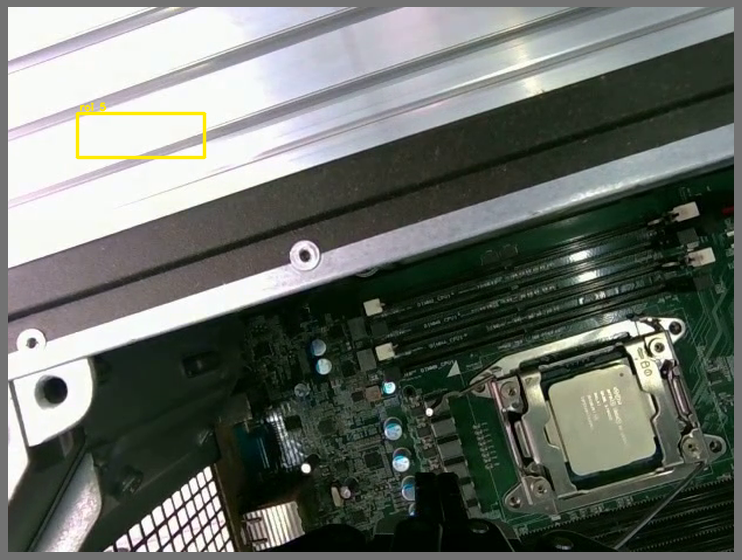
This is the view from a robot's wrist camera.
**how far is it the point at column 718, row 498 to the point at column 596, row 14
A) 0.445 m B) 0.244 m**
B)

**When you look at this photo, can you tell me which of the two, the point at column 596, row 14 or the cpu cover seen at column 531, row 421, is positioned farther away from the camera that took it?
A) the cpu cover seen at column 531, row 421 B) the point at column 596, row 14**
B)

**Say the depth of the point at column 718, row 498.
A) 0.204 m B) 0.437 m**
A)

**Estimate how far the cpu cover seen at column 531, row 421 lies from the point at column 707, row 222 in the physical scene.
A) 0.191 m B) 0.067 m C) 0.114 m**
C)

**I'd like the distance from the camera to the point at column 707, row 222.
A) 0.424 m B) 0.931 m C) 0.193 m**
C)

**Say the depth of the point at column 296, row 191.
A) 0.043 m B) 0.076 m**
B)

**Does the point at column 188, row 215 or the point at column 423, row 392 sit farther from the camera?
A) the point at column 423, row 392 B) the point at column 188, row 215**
A)

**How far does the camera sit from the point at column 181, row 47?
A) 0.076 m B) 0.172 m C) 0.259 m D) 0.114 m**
C)

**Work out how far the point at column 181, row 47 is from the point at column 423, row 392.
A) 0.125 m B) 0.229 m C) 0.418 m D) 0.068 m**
B)

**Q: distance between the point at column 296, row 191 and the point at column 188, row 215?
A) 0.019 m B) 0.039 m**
A)

